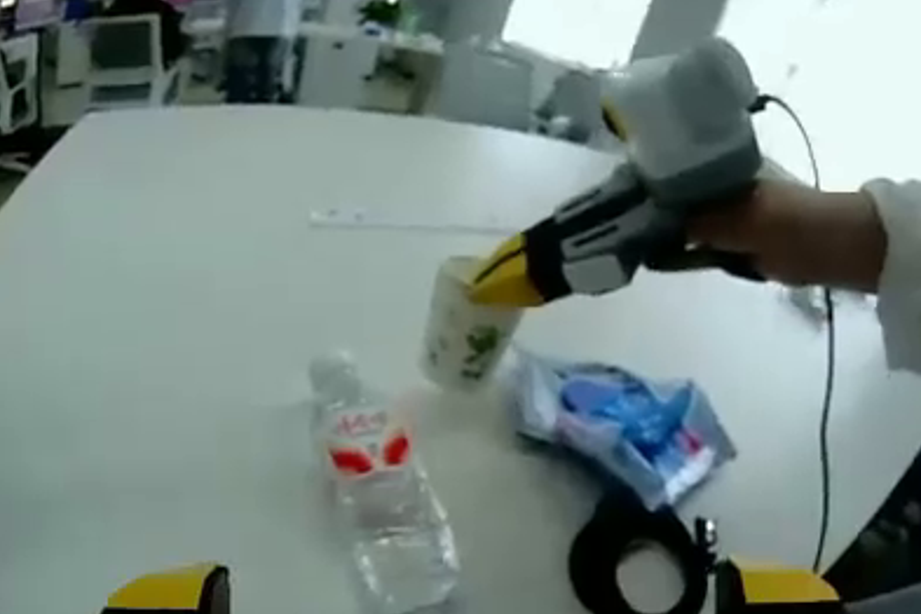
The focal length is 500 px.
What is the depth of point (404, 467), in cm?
26.6
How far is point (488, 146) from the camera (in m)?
1.030
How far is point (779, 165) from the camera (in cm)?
203.0
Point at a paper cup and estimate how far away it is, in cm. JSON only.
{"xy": [467, 333], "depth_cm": 32.1}
